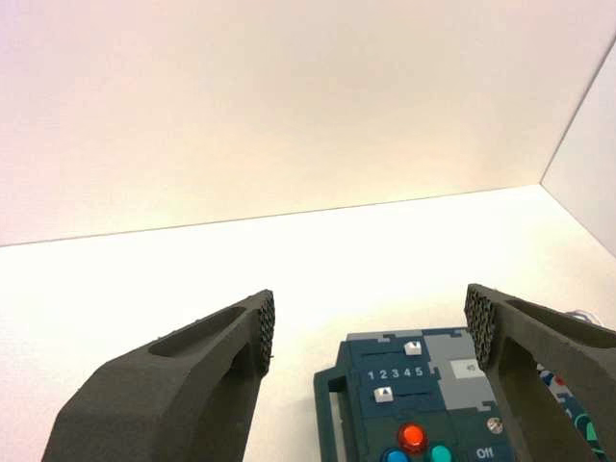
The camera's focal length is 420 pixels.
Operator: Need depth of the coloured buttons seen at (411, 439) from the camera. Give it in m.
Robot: The camera is 0.430 meters from the coloured buttons seen at (411, 439).
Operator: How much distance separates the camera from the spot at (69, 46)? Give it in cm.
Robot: Maybe 54.9 centimeters.
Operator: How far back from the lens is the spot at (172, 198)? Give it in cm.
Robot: It's about 73.5 centimeters away.
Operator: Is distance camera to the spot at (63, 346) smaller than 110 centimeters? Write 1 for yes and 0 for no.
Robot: 1
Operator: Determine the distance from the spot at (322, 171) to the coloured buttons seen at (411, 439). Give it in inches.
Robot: That's roughly 19.1 inches.
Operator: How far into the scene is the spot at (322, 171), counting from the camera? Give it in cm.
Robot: 77.5 centimeters.
